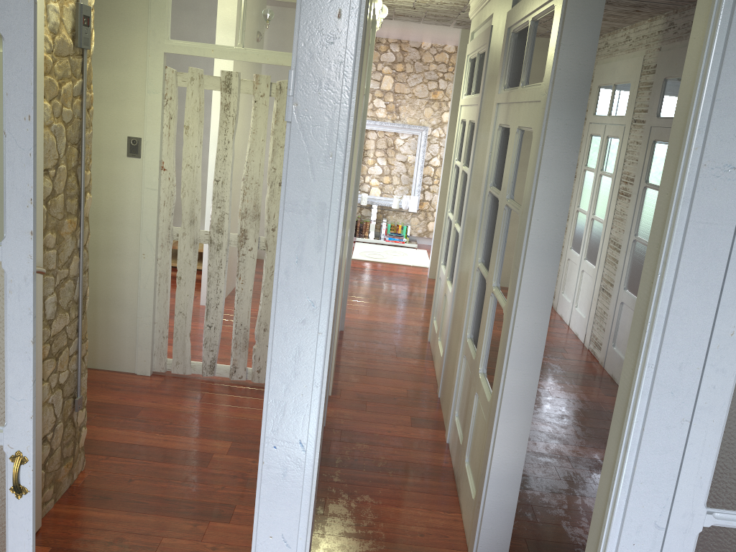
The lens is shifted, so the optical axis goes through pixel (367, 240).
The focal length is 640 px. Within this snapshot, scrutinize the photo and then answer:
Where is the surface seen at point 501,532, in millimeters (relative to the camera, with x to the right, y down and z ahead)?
(582, 1277, 2779)

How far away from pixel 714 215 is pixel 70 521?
2.93 metres

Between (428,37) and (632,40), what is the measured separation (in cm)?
338

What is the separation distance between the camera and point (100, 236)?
4.26m

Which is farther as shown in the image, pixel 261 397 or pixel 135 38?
pixel 261 397

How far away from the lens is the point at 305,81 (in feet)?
4.09

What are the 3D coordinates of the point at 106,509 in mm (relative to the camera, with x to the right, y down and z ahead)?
(-1233, 1272, 3004)

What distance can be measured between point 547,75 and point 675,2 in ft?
9.73

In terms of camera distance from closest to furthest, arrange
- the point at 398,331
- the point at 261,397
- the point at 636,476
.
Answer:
the point at 636,476 < the point at 261,397 < the point at 398,331

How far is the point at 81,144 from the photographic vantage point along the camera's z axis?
2.85 meters

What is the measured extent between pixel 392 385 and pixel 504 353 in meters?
2.17

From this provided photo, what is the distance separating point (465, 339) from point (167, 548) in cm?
191

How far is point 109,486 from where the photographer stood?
318cm

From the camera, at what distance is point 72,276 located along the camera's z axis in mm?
2939

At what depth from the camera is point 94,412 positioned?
386 cm

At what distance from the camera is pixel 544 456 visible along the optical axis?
3939 millimetres

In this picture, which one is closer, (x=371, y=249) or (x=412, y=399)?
(x=412, y=399)

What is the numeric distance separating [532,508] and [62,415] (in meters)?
2.42

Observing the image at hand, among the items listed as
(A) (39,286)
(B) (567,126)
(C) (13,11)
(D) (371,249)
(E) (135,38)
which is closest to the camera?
(C) (13,11)

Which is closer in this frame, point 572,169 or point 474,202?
point 572,169

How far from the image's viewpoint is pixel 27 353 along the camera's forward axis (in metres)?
1.39

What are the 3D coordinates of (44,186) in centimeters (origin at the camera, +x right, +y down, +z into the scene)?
(-131, -22, 259)

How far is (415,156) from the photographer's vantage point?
963 cm
